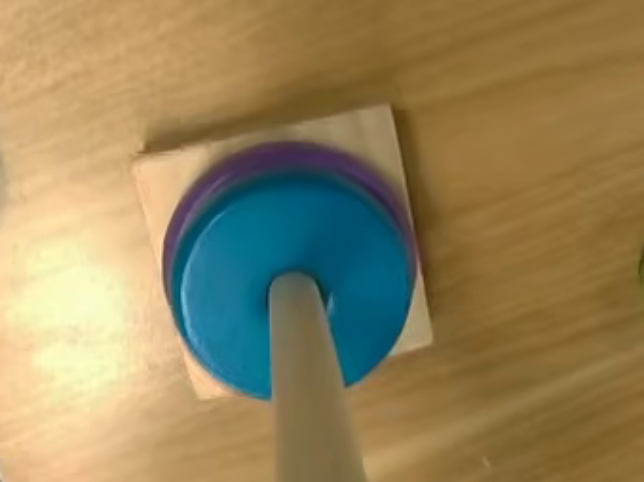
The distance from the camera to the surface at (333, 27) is 24 centimetres.
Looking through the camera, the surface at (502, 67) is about 25 centimetres away.
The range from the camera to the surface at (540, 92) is 25 centimetres.
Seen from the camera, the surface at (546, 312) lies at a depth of 28 centimetres.
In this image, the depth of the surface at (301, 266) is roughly 20 centimetres.
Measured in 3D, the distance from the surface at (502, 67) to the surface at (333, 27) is 6 centimetres.
